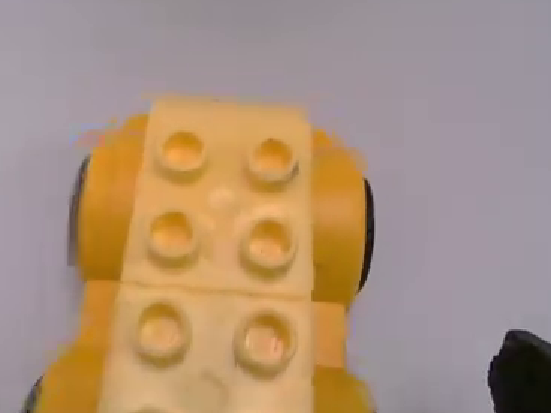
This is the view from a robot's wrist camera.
- TCP to the yellow taxi at (219, 238), side/vertical/depth components?
- right: 0.3 centimetres, up: 1.6 centimetres and forward: 1.3 centimetres
